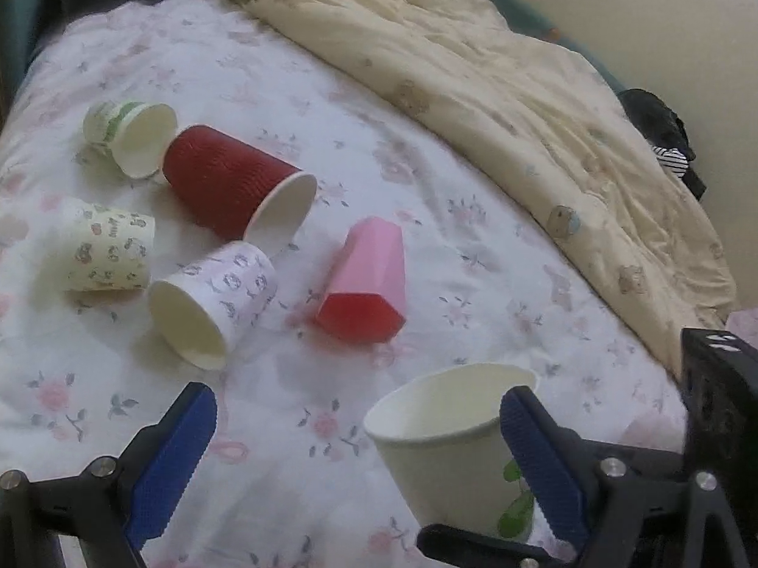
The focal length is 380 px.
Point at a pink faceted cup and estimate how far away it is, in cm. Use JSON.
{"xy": [362, 308], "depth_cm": 27.6}
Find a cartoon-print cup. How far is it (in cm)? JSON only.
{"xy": [203, 308], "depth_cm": 19.8}
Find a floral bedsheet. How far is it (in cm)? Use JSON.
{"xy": [288, 564], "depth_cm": 19.1}
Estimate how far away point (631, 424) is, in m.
0.321
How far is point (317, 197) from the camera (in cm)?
37.5
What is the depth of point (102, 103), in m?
0.265
